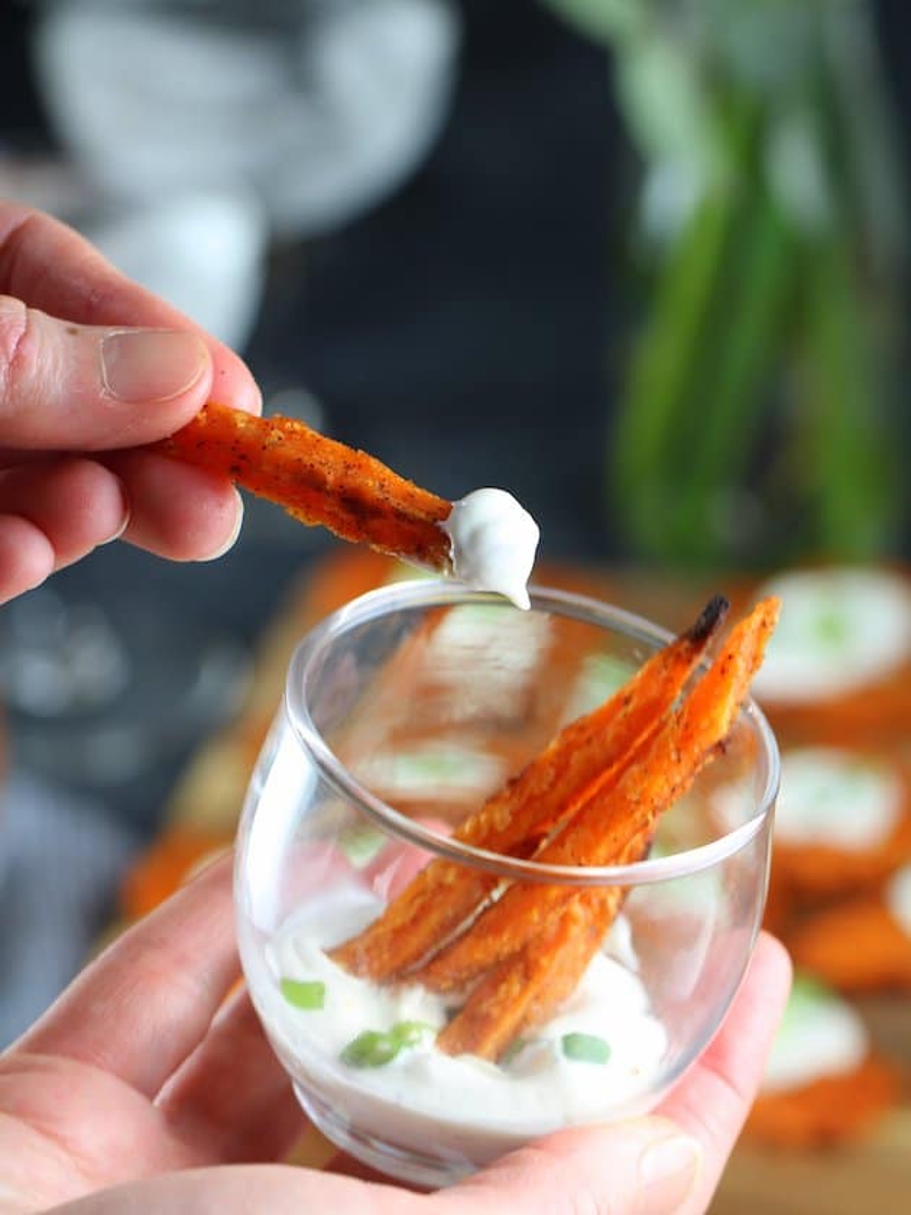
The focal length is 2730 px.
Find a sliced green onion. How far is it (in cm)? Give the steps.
Pixel: (385, 1043)
Opposite edges: (341, 1059), (434, 1027)
Apparent size = sqrt((434 - 341)^2 + (1059 - 1027)^2) = 98 px
Real size ≈ 1.3 cm
Depth = focal length * real size / apparent size = 2730 * 1.3 / 98 = 36.2 cm
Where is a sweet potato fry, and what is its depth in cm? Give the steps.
Pixel: (529, 807)
Opposite edges: (353, 972), (726, 611)
Apparent size = sqrt((726 - 353)^2 + (972 - 611)^2) = 519 px
Real size ≈ 7.1 cm
Depth = focal length * real size / apparent size = 2730 * 7.1 / 519 = 37.3 cm
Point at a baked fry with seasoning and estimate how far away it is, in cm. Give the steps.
Pixel: (561, 828)
Opposite edges: (440, 1045), (770, 598)
Apparent size = sqrt((770 - 440)^2 + (1045 - 598)^2) = 556 px
Real size ≈ 7.5 cm
Depth = focal length * real size / apparent size = 2730 * 7.5 / 556 = 36.8 cm
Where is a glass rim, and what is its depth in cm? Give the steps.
Pixel: (472, 852)
Opposite edges: (294, 657), (758, 830)
Apparent size = sqrt((758 - 294)^2 + (830 - 657)^2) = 495 px
Real size ≈ 6.7 cm
Depth = focal length * real size / apparent size = 2730 * 6.7 / 495 = 37.0 cm
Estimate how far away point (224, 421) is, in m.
0.379
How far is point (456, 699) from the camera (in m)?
0.415
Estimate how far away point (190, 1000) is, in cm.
40.7
